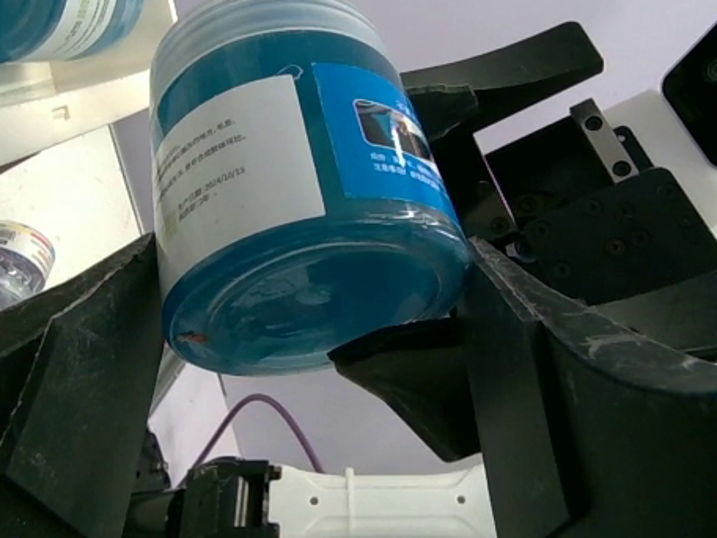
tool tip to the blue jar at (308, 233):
4.2 centimeters
